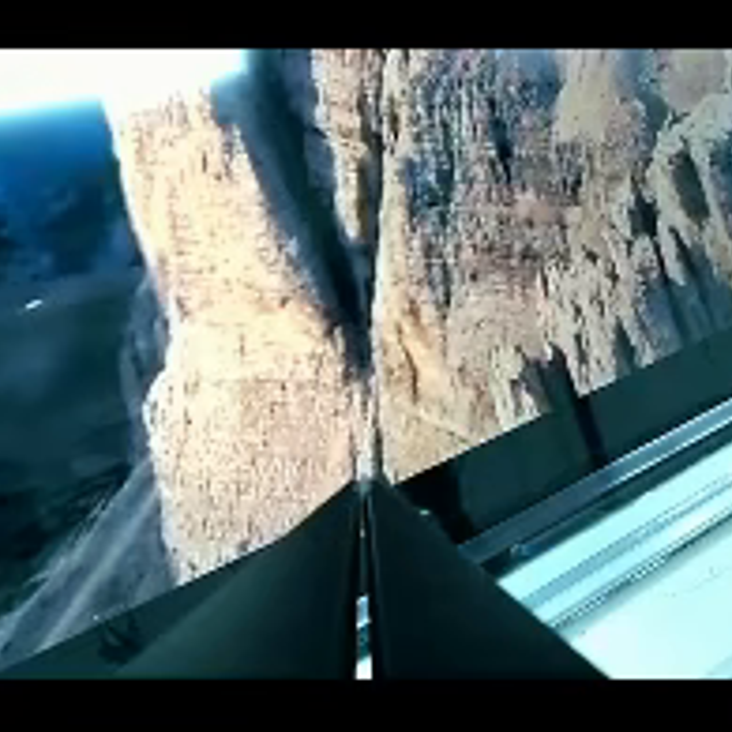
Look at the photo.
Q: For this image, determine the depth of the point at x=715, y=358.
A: I'd say 52.9 centimetres.
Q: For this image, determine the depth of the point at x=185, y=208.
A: I'd say 37.2 centimetres.
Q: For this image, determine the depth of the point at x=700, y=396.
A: I'd say 52.1 centimetres.
